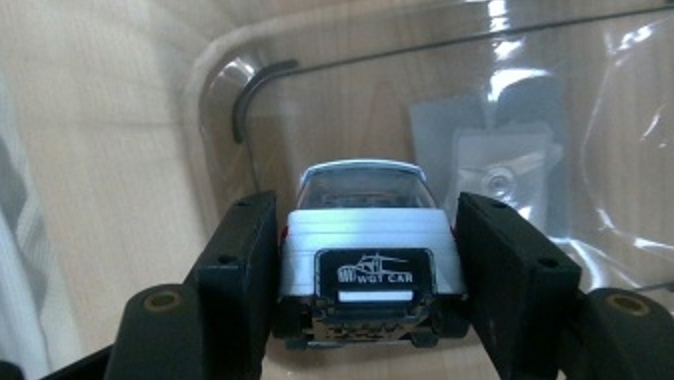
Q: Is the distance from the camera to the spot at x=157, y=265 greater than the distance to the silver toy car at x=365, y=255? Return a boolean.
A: true
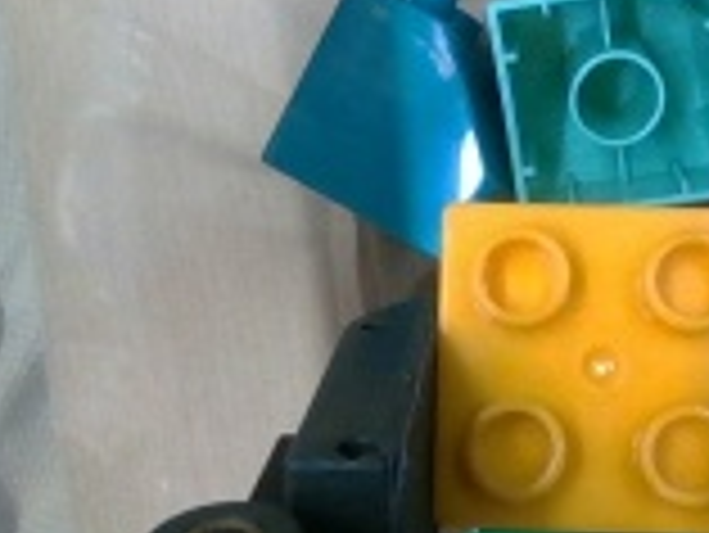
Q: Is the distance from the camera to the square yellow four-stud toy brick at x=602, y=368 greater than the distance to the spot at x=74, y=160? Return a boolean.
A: false
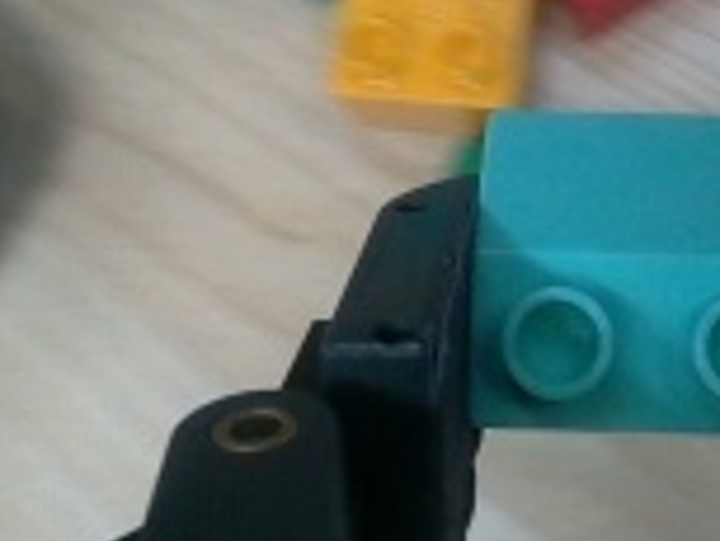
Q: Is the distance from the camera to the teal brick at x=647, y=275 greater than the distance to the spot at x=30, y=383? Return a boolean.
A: false
